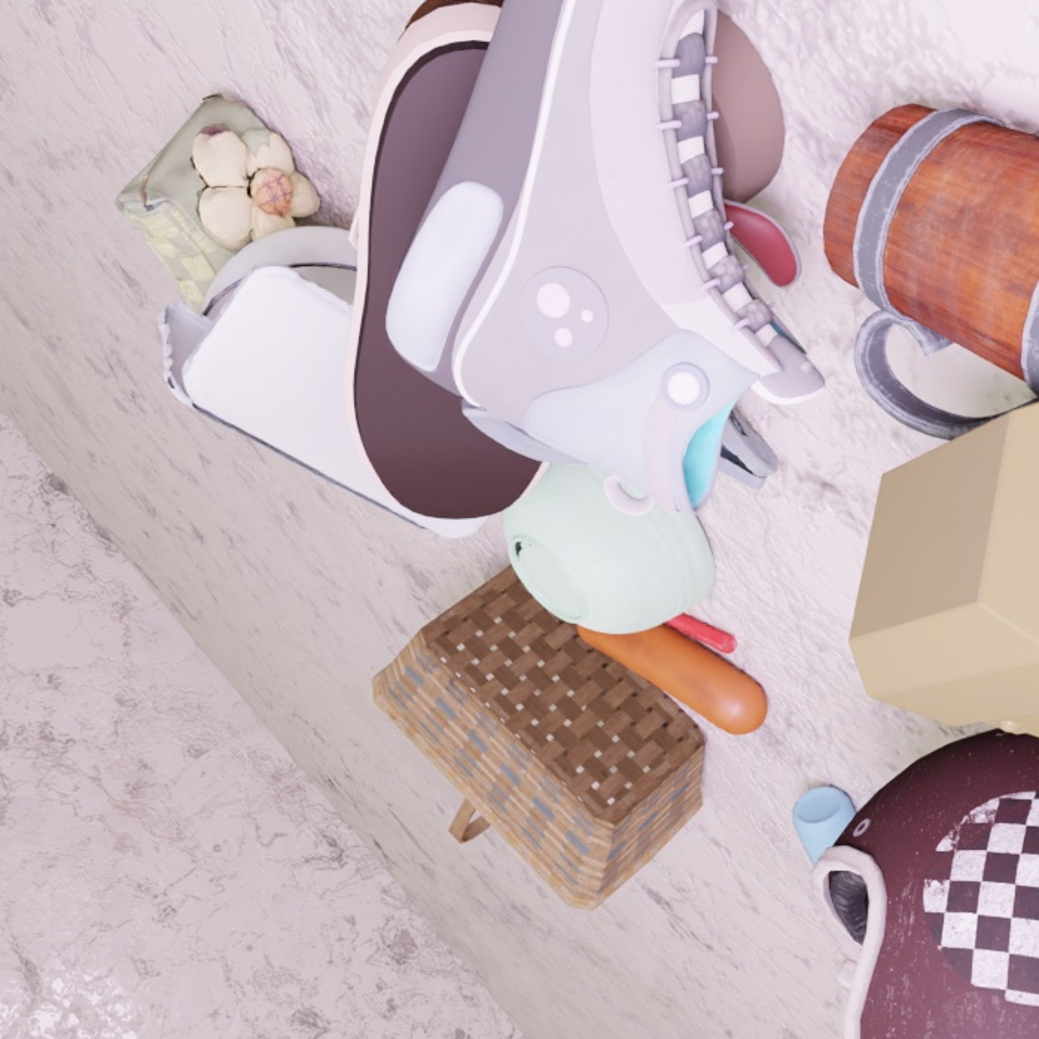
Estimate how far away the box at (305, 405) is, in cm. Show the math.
Edges: (164, 347), (484, 521)
True size ≈ 21.4 cm
Size in the image = √((484 - 164)² + (521 - 347)²) = 364 px
Focal length ≈ 1370 px
Depth = focal length × true size / size in the image = 1370 × 21.4 / 364 = 80.5 cm
